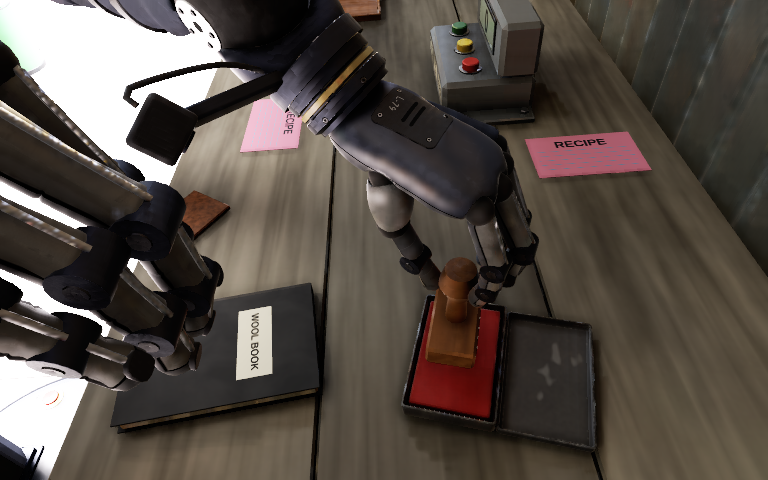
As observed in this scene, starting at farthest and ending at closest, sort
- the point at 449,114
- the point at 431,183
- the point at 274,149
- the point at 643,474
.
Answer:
the point at 274,149 → the point at 643,474 → the point at 449,114 → the point at 431,183

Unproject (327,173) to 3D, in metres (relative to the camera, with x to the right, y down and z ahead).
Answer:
(-0.069, -0.081, 0.614)

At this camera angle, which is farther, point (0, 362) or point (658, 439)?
point (0, 362)

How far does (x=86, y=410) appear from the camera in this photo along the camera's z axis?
420 millimetres

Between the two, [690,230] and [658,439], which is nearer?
[658,439]

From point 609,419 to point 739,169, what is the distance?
1.114 feet

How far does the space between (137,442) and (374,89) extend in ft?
1.08

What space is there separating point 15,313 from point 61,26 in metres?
3.94

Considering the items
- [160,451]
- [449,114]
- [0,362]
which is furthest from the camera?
[0,362]

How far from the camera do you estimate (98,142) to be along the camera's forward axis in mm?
2260

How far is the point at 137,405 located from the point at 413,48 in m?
0.66

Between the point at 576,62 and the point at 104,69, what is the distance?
278.7 cm

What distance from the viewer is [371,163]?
28.1 cm

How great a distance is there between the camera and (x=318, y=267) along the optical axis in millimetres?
510

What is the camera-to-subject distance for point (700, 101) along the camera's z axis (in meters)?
0.59

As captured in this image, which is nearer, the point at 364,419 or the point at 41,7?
the point at 364,419

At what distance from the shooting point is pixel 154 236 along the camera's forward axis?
0.13m

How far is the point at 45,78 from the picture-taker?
2732 millimetres

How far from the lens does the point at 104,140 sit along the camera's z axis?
226.7cm

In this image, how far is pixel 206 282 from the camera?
15.6cm

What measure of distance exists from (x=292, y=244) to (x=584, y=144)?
0.37 m

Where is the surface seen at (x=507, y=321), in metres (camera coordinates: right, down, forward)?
(0.108, 0.071, 0.440)

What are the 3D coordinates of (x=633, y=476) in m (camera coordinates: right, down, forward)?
(0.176, 0.167, 0.355)
